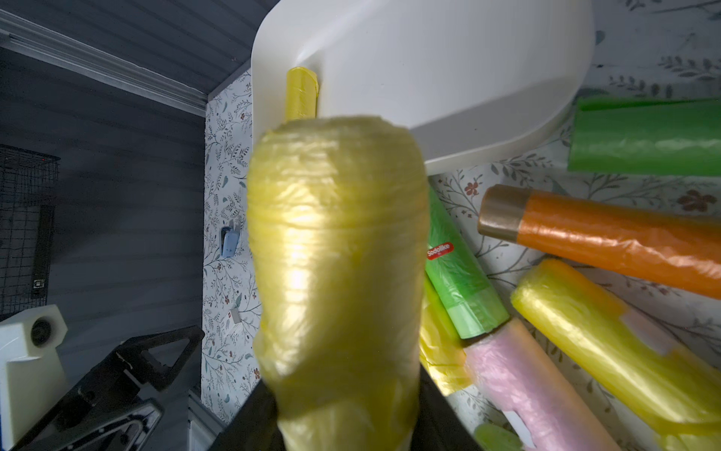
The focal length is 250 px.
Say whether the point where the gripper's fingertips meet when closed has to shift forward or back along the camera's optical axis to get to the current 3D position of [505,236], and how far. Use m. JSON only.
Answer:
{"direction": "forward", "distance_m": 0.107}

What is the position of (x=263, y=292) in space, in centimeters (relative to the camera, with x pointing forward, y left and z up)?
(6.2, 2.1, -1.6)

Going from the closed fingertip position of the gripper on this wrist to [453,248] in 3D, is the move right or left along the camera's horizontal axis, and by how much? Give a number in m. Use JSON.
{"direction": "right", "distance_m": 0.093}

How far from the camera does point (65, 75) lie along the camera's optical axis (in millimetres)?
517

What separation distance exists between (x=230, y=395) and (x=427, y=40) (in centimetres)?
66.7

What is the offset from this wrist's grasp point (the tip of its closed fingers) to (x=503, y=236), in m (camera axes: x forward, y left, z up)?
(0.108, -0.124, 0.039)

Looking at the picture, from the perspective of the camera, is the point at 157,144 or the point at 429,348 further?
the point at 157,144

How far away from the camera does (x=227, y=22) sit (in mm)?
473

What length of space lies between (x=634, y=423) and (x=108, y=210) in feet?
2.747

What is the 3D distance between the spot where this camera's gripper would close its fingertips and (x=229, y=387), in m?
0.572

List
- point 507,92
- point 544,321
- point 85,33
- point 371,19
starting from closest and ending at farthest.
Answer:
1. point 544,321
2. point 507,92
3. point 371,19
4. point 85,33

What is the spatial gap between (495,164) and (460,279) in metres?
0.107

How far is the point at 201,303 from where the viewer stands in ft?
2.261

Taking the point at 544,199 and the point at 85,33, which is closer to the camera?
the point at 544,199

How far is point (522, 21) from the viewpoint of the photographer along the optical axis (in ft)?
0.756

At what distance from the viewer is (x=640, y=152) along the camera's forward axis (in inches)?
6.26

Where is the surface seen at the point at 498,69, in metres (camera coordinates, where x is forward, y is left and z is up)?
(0.241, -0.143, 0.135)

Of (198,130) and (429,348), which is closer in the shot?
(429,348)

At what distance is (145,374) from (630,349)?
0.397m

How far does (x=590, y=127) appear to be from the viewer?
17.4 cm

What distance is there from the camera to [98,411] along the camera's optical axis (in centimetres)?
20.9

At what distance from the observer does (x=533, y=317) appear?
0.630 feet

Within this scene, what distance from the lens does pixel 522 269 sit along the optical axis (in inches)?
8.78

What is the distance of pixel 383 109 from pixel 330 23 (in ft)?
0.501

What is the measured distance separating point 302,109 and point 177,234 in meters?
0.509

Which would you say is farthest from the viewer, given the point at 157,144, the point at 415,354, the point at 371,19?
the point at 157,144

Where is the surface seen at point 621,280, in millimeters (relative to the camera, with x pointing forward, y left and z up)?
(188, -203, -41)
